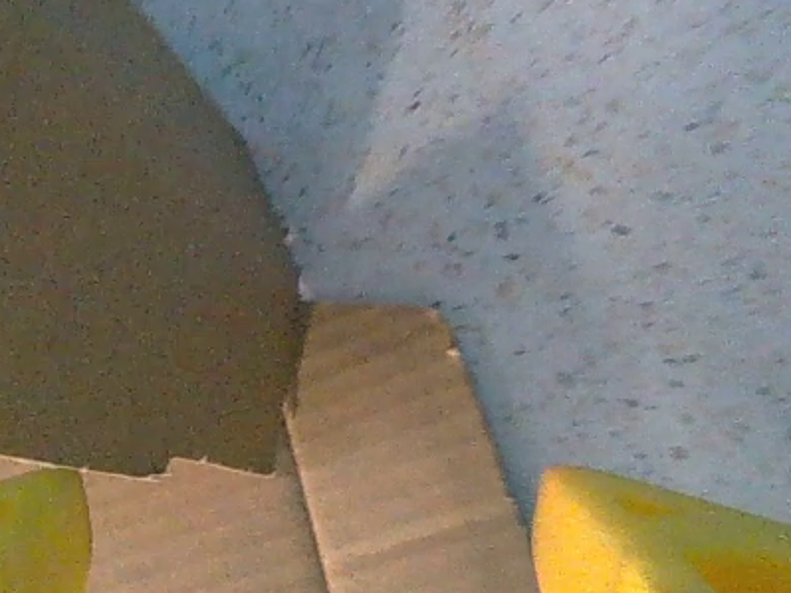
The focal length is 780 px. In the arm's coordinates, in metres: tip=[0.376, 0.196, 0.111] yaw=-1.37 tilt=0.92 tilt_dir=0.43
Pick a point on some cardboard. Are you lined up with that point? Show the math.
Cardboard: at (367, 564)
Where the gripper would land if lowered straight down: (431, 536)
Offset right in the image ≈ -0.016 m
Offset up in the image ≈ -0.006 m
Image right, in the arm's axes = (cos(yaw), sin(yaw)) = (cos(-1.37), sin(-1.37)) = (0.199, -0.980)
Image up, in the arm's axes = (-sin(yaw), cos(yaw)) = (0.980, 0.199)
Move = offset right · image right + offset up · image up = -0.016 · (0.199, -0.980) + (-0.006) · (0.980, 0.199) = (-0.009, 0.014) m
Target = tip + move = (0.376, 0.196) + (-0.009, 0.014) = (0.367, 0.210) m
Distance to move = √((-0.009)² + 0.014²) = 0.017 m
Lined up (within 0.02 m)? 0.017 < 0.02, so yes
